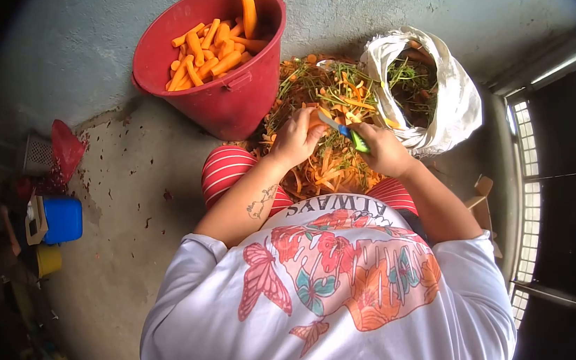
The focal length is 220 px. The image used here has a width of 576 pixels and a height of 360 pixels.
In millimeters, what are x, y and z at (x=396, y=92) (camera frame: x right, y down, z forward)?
(380, -316, 648)

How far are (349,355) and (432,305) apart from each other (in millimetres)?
97

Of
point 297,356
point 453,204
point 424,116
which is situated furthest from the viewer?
point 424,116

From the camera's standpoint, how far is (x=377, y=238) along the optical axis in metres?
0.247

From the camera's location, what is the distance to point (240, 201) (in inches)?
14.81

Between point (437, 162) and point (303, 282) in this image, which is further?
point (437, 162)

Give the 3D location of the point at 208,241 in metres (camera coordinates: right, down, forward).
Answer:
(-0.122, 0.093, 0.305)

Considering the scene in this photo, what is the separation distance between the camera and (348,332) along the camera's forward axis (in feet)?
0.527

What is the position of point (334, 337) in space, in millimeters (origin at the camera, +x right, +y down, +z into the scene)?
(41, 148, 159)

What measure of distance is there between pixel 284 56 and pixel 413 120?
680 mm

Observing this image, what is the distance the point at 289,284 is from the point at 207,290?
0.321 feet

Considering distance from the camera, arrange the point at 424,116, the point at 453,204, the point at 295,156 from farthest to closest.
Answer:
the point at 424,116 → the point at 295,156 → the point at 453,204

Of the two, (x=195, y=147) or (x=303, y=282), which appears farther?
(x=195, y=147)

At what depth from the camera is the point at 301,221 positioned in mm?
349

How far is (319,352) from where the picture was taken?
14.7cm

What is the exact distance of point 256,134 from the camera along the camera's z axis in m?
0.882

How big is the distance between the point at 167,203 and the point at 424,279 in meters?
1.044

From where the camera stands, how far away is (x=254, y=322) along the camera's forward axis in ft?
0.596

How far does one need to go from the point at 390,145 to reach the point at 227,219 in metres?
0.316

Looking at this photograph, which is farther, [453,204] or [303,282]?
[453,204]

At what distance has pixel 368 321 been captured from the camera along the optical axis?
0.167 meters

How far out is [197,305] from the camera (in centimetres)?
19.7

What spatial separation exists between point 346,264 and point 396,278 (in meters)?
0.061
